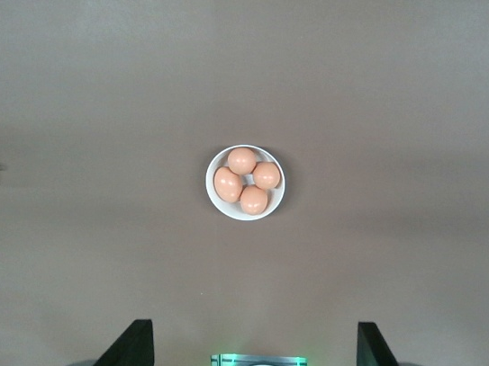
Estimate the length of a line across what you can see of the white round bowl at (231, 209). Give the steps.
Physical size ≈ 12.1 cm
Opposite edges: (205, 182), (285, 182)
Apparent size = 285 - 205 = 80 px
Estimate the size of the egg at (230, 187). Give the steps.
Physical size ≈ 4.9 cm
Opposite edges: (214, 175), (240, 195)
Apparent size = √((240 - 214)² + (195 - 175)²) = 33 px
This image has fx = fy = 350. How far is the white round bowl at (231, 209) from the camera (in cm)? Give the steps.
Depth = focal length · physical size / apparent size = 350 · 12.1 / 80 = 52.9 cm
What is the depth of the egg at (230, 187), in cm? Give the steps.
Depth = focal length · physical size / apparent size = 350 · 4.9 / 33 = 52.0 cm
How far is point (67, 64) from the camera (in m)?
0.510
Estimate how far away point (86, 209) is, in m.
0.593
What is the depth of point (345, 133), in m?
0.538
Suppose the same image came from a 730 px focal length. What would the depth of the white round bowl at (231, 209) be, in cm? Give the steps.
Depth = focal length · physical size / apparent size = 730 · 12.1 / 80 = 110.4 cm
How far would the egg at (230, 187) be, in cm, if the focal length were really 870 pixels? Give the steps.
Depth = focal length · physical size / apparent size = 870 · 4.9 / 33 = 129.2 cm
